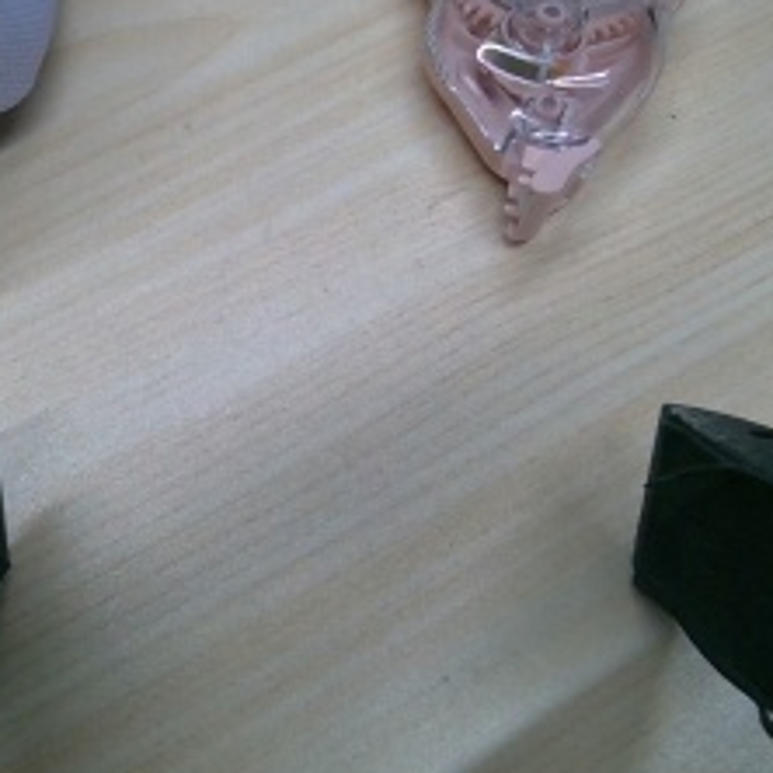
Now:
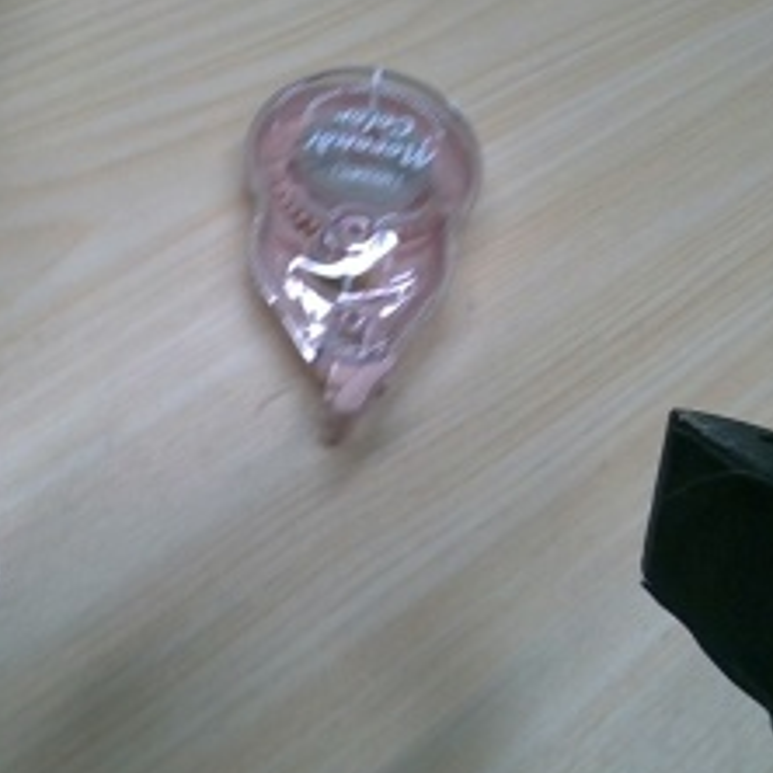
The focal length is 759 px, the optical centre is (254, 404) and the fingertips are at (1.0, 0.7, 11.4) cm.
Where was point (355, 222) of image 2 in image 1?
[551, 4]
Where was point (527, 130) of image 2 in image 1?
out of view
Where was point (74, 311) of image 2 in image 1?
[229, 102]
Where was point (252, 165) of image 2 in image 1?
out of view
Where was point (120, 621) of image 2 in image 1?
[278, 405]
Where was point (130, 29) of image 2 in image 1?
out of view
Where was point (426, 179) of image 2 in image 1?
out of view
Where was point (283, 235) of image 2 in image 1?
[460, 33]
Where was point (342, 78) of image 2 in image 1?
out of view
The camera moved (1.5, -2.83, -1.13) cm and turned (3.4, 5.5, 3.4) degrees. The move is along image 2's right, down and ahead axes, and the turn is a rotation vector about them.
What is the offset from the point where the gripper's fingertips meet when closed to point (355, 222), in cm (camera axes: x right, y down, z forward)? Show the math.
In image 1: (551, 4)
Lens distortion: small
With the camera's turn undone = (551, 4) rotated by (-3.4, -5.5, -3.4) degrees = (441, 57)
Disparity in y = 57 − 222 = -165 px
Pixels from centre = 57 − 404 = -347 px
Depth = (focal length × move down − pixels from centre × move ahead) ÷ disparity = (759 × (-2.83) − (-347) × (-1.13)) ÷ (-165) = (-2147.97 − 392.11) ÷ (-165) = -2540.08 ÷ (-165) = 15.4 cm
Right of the camera = (x − centre x) × depth ÷ focal length = (355 − 254) × 15.4 ÷ 759 = 2.0 cm
Down from the camera = (y − centre y) × depth ÷ focal length = (222 − 404) × 15.4 ÷ 759 = -3.7 cm
From the fingertips = (right, down, depth) − fingertips = (2.0, -3.7, 15.4) − (1.0, 0.7, 11.4) = (1.0, -4.4, 4.0) cm
Between the fingers? no
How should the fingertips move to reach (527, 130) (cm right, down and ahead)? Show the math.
In image 1: out of view, so can't triangulate
Estimated depth ≈ 18.9 cm
Right of the camera = (x − centre x) × depth ÷ focal length = (527 − 254) × 18.9 ÷ 759 = 6.8 cm
Down from the camera = (y − centre y) × depth ÷ focal length = (130 − 404) × 18.9 ÷ 759 = -6.8 cm
From the fingertips = (right, down, depth) − fingertips = (6.8, -6.8, 18.9) − (1.0, 0.7, 11.4) = (5.8, -7.5, 7.5) cm
Between the fingers? no
